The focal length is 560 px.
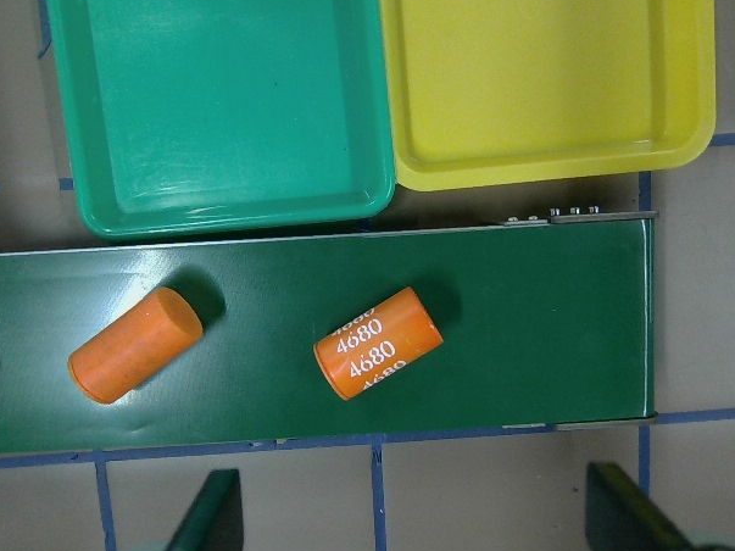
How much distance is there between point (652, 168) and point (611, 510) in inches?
14.96

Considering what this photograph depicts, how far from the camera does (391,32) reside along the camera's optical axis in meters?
0.443

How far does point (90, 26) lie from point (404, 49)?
0.252 meters

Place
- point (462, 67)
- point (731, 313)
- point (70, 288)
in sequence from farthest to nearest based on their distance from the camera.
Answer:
point (731, 313) → point (462, 67) → point (70, 288)

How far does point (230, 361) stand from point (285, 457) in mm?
125

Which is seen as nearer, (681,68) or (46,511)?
(681,68)

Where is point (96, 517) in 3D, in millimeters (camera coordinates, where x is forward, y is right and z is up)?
(510, -244, -218)

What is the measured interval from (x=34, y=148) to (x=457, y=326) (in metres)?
0.376

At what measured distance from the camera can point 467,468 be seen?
0.504 m

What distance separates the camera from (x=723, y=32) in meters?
0.457

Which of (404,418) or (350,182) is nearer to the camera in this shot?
(404,418)

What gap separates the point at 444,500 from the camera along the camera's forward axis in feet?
1.668

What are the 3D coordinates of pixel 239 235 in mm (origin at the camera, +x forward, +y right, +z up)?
(465, -105, 33)

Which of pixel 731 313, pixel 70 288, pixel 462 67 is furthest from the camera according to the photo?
pixel 731 313

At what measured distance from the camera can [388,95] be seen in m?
0.436

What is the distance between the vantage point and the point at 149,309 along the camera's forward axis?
0.395 metres

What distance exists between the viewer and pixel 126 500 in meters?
0.508

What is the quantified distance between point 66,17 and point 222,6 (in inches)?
4.70

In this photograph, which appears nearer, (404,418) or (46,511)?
(404,418)

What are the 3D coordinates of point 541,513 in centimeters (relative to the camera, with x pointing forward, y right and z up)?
(51.1, 15.8, -21.6)

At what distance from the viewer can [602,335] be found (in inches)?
16.66

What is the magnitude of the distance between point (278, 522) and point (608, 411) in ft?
0.989

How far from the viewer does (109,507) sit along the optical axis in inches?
20.03
